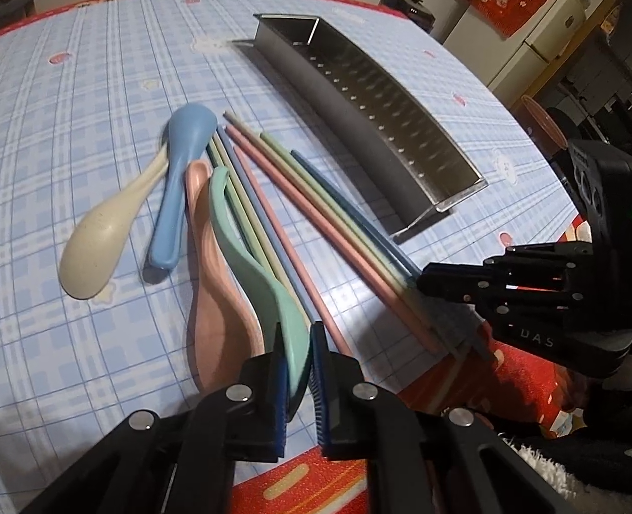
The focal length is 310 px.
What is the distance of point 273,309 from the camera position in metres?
0.113

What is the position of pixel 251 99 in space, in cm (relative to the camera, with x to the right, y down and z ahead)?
(-5.6, -14.1, 24.9)

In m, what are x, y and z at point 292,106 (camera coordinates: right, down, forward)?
(-0.021, -0.138, 0.262)

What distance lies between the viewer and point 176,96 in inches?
8.75

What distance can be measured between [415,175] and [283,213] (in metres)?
0.099

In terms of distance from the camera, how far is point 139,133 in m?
0.194

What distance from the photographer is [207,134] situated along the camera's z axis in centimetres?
20.1

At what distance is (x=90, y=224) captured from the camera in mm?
138

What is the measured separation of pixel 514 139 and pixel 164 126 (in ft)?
1.814

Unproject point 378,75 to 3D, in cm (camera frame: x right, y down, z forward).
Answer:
(6.9, -19.3, 28.7)

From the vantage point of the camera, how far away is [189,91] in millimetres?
230

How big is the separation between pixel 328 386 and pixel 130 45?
372mm

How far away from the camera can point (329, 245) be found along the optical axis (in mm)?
209

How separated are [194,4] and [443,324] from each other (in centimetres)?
50.9

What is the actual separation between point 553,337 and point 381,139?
0.583ft

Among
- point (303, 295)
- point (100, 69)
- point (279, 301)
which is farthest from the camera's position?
point (100, 69)

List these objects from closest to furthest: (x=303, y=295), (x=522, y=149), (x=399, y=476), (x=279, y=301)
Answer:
(x=399, y=476)
(x=279, y=301)
(x=303, y=295)
(x=522, y=149)

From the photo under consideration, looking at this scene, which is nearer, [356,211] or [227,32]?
[356,211]

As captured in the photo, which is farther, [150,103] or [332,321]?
[150,103]

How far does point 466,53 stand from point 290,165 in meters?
1.979

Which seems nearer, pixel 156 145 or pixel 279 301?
pixel 279 301

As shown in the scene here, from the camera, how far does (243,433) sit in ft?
0.207

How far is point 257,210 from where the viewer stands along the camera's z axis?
198 millimetres
